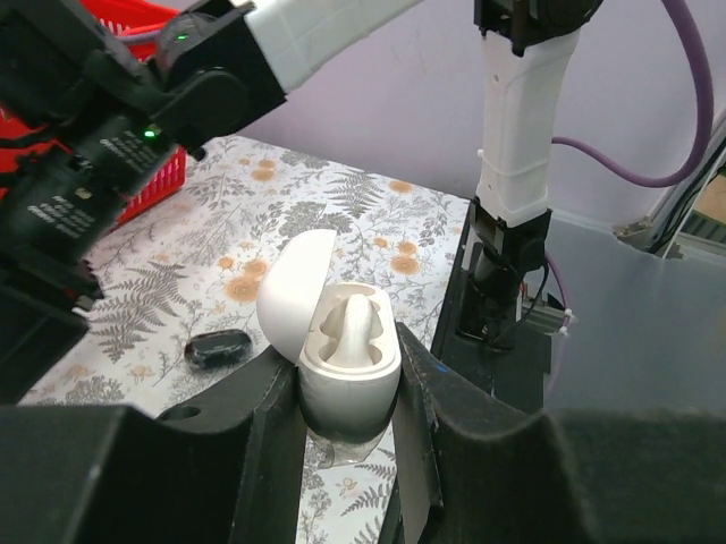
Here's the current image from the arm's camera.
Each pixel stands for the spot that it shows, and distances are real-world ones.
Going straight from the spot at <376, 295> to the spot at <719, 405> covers 58.2 centimetres.
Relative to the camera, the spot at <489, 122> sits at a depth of 41.6 centimetres.
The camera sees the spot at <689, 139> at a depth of 66.4 centimetres.
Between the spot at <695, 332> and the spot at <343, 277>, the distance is 48.6 centimetres.
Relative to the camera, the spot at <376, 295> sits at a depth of 12.8 centimetres.
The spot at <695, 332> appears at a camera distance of 59.9 centimetres.
